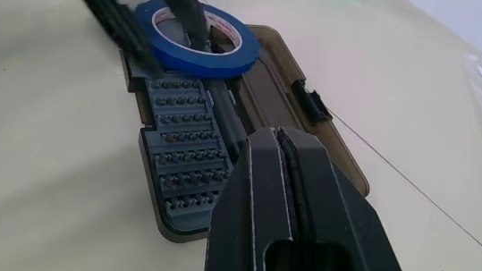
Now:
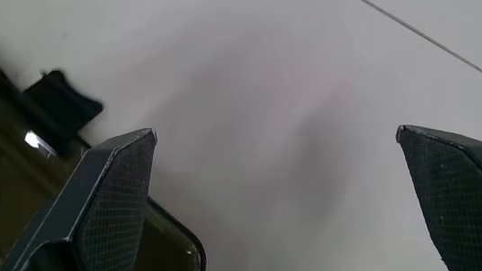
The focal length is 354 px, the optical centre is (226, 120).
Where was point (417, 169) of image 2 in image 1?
on the gripper
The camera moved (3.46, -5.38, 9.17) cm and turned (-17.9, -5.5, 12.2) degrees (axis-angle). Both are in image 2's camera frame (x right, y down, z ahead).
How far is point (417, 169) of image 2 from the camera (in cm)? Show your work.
Match in image 1: it moves with the camera, so can't triangulate
Estimated depth ≈ 9.2 cm
